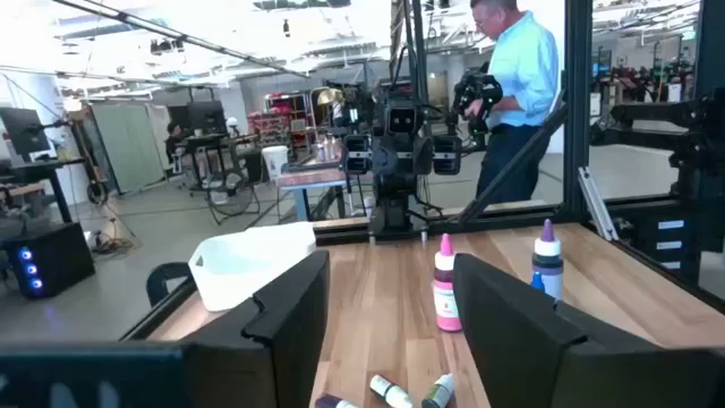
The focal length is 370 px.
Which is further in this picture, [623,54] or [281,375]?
[623,54]

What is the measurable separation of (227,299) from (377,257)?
279mm

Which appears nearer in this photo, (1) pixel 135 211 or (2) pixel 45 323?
(2) pixel 45 323

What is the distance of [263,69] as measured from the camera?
4.51m

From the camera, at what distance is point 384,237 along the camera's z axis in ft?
2.53

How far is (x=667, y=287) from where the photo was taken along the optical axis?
48.3cm

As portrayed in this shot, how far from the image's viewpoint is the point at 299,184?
180.3 cm

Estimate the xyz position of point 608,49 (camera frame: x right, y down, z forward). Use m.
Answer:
(2.700, -1.748, 4.021)

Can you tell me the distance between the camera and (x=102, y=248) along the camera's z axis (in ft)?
12.18

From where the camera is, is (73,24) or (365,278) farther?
(73,24)

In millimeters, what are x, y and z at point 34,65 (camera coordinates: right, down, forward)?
(-3861, -1661, 4255)

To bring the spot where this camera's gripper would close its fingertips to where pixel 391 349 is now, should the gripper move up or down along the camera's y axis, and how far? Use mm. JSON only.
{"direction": "down", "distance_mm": 148}

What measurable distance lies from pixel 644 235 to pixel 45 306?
3530mm

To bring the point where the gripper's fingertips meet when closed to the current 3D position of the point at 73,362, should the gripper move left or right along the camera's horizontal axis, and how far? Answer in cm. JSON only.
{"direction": "left", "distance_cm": 3.7}

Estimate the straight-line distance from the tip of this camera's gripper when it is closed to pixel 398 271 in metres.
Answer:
0.53

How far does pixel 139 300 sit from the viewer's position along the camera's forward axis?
2560 millimetres

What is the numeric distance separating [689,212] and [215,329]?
967 millimetres

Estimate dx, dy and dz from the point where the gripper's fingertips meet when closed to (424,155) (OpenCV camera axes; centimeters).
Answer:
(8.4, -10.0, 47.1)

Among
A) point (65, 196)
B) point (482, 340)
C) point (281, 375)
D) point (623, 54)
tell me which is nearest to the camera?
point (281, 375)

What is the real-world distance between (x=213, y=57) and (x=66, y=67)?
1.79 meters

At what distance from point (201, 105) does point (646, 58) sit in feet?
16.94

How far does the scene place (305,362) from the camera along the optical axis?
0.08 meters

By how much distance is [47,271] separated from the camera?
111.18 inches

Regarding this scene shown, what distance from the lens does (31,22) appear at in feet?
13.69

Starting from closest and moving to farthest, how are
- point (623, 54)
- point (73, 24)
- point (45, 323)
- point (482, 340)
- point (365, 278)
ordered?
point (482, 340) → point (365, 278) → point (45, 323) → point (623, 54) → point (73, 24)

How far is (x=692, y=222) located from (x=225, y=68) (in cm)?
483.3

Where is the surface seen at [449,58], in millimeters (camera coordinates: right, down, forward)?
(919, -1624, 3993)
